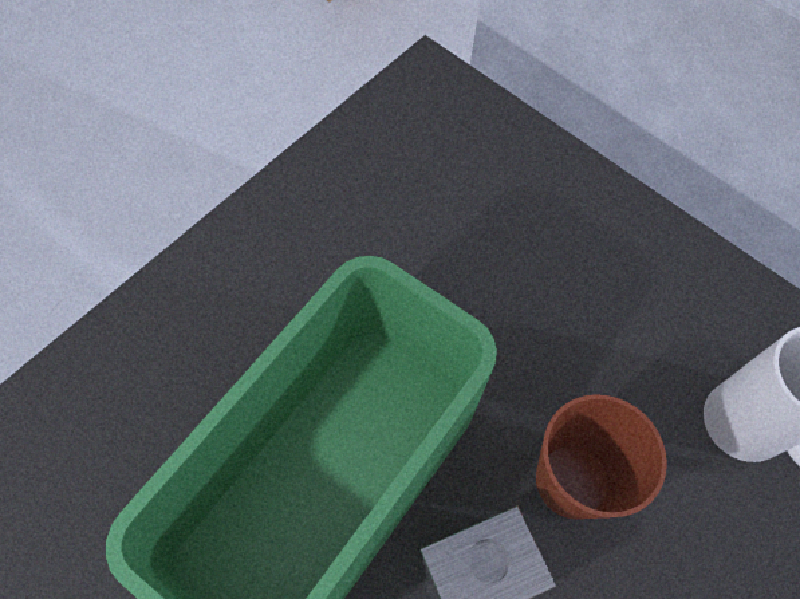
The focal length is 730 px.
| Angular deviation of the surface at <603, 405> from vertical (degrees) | 10 |
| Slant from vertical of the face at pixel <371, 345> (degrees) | 90 |
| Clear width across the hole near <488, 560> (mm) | 27 |
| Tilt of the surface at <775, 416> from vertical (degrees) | 0 |
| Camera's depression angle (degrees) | 64 |
